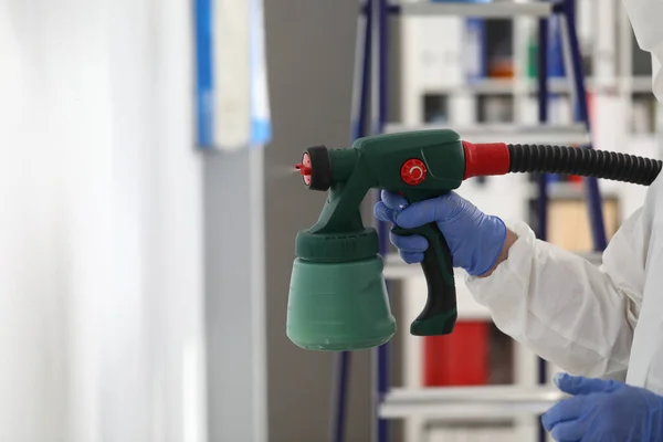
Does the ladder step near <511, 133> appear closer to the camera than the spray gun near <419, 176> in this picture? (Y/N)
N.
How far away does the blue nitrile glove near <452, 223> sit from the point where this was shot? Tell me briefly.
About 147cm.
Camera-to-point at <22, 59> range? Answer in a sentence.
The point at <22, 59> sits about 136cm away.
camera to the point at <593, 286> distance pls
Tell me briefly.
Roughly 163cm from the viewpoint.
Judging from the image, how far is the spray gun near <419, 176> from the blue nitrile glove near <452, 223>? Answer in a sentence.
I'd say 13cm.
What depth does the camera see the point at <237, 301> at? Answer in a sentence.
I'd say 265cm.
